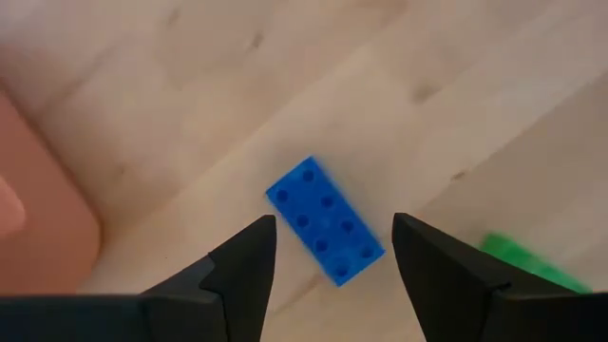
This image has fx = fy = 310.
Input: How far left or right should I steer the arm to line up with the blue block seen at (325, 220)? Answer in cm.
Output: 0.1 to the left
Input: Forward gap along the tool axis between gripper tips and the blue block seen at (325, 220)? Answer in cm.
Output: 3.9
